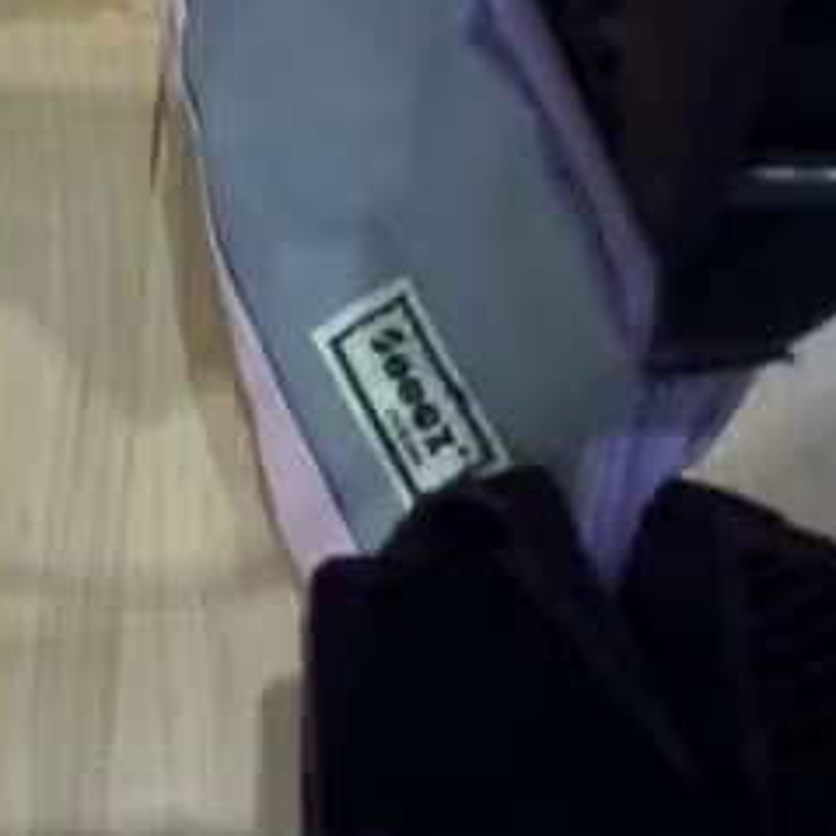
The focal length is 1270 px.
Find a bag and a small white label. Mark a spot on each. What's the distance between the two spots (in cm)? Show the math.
Bag: pixel (435, 257), depth ~ 21.5 cm
Small white label: pixel (418, 414), depth ~ 21.6 cm
Offset across the image ~ 2.7 cm
Depth offset = 21.6 - 21.5 = 0.1 cm
Total distance = sqrt(offset across the image**2 + depth offset**2) = sqrt(2.7**2 + 0.1**2) = 2.7 cm
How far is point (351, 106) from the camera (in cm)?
22.2
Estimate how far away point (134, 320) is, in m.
0.283
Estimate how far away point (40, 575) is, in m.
0.260
